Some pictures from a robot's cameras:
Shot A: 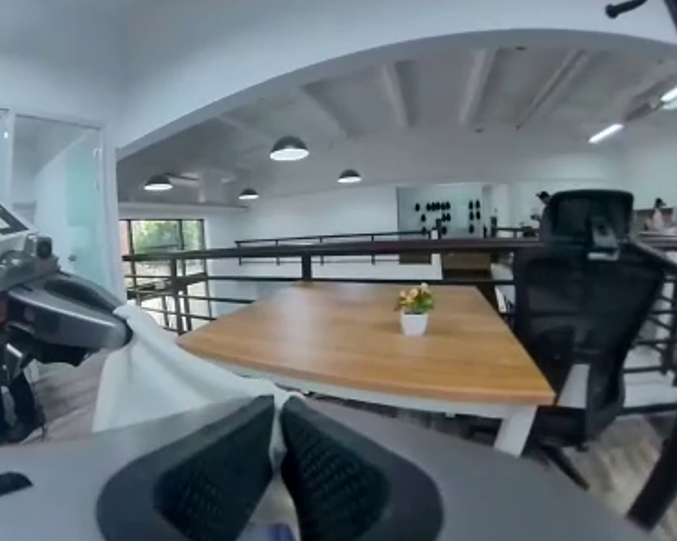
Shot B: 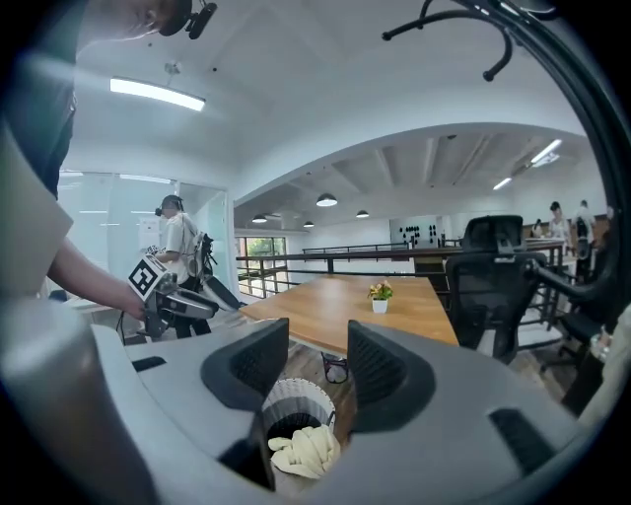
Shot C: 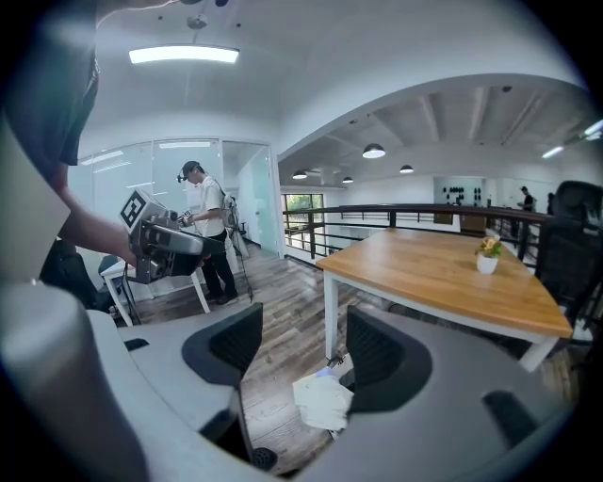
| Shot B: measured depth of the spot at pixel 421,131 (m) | 1.02 |
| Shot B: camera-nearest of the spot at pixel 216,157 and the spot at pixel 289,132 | spot at pixel 289,132 |
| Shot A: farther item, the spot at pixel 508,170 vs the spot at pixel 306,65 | spot at pixel 508,170 |
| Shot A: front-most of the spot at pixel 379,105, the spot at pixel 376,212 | spot at pixel 379,105 |
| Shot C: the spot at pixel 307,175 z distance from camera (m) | 5.25 |
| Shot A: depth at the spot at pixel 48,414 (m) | 1.08 |
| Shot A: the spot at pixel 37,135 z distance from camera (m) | 1.41 |
